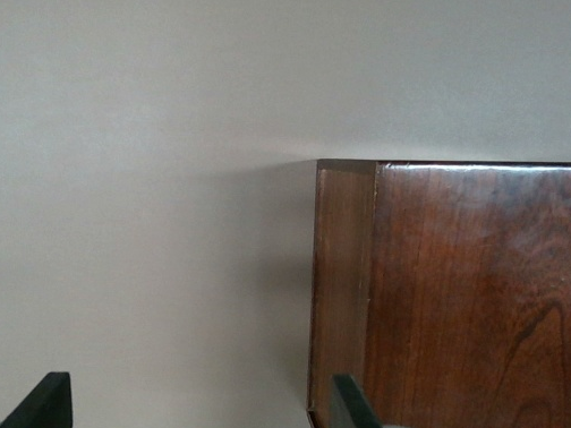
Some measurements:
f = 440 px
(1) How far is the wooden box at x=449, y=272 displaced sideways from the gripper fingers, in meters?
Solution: Maybe 0.191 m right.
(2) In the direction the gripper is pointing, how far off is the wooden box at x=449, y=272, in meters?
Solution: Roughly 0.195 m ahead of the tips.
